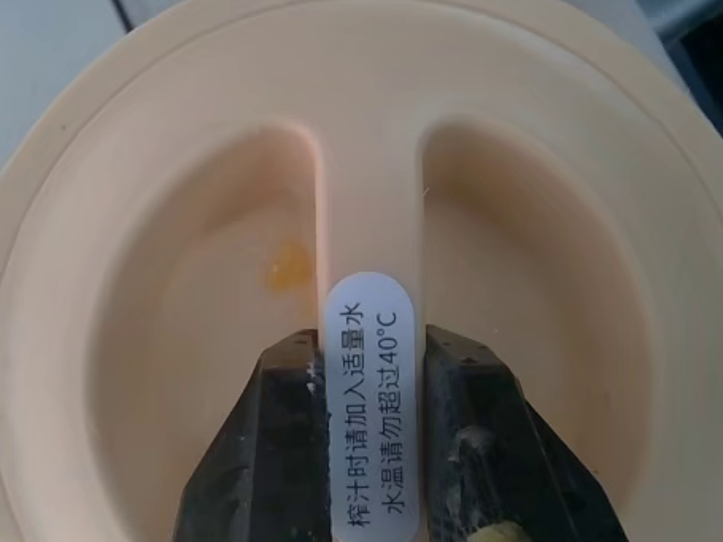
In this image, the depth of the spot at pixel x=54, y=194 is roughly 3.9 inches.
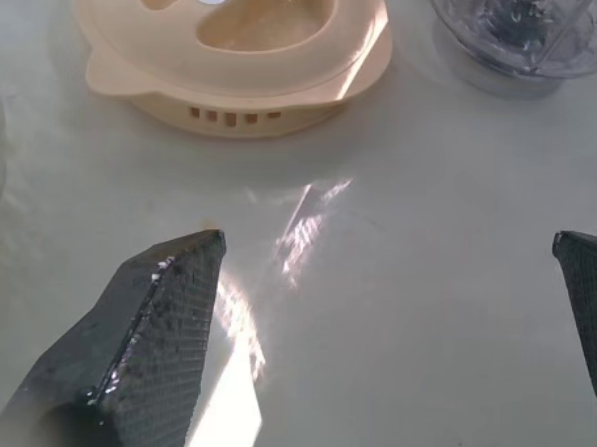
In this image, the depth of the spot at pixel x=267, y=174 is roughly 8.1 inches.
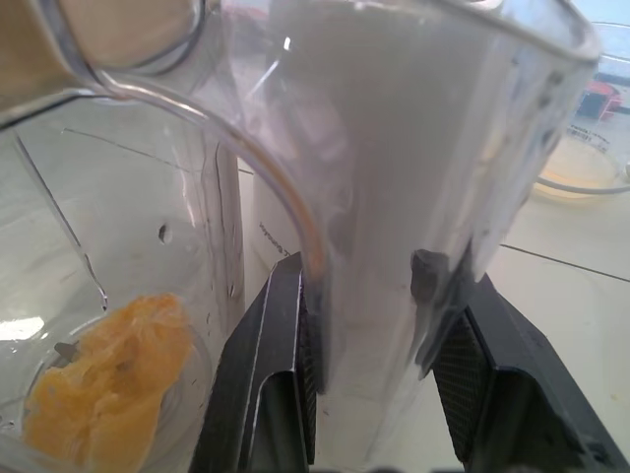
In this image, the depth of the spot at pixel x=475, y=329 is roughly 2.5 inches.
